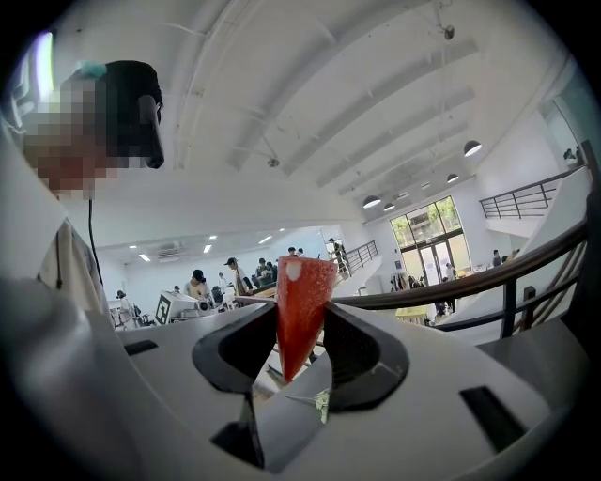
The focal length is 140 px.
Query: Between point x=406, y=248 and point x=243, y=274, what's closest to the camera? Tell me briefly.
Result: Going with point x=243, y=274.
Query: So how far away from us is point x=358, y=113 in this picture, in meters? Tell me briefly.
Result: Roughly 2.23 meters from the viewpoint.
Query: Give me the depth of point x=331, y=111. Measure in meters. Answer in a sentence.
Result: It's roughly 2.25 meters from the lens.
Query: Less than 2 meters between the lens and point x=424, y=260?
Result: No.
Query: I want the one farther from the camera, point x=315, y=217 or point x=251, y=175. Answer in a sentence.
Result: Point x=315, y=217 is more distant.
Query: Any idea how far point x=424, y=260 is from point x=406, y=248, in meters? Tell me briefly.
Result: 1.12 meters
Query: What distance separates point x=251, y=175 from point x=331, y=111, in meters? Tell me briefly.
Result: Just about 2.24 meters.
